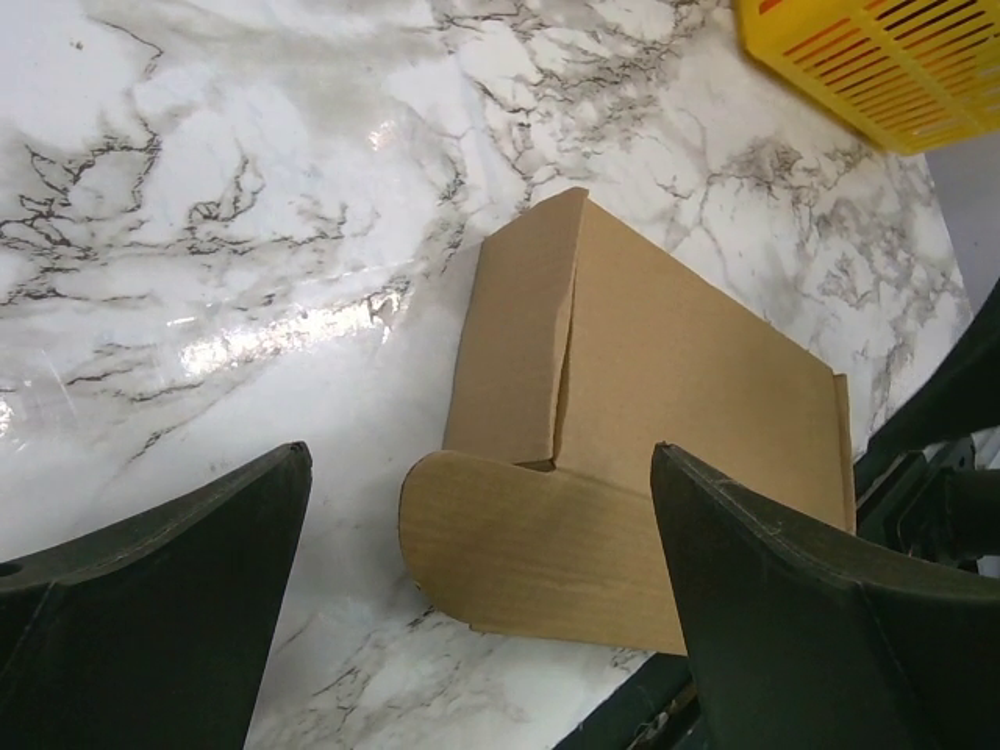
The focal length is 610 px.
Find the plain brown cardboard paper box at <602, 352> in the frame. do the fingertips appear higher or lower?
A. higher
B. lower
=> B.
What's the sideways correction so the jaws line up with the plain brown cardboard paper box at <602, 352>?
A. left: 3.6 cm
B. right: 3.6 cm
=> B.
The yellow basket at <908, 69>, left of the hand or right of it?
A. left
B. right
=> B.
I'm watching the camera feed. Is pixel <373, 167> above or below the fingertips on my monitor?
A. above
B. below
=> A.
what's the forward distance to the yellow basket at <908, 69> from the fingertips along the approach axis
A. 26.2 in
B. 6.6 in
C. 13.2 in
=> C.
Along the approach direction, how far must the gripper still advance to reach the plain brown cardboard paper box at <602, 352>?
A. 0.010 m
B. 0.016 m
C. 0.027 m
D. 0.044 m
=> D.
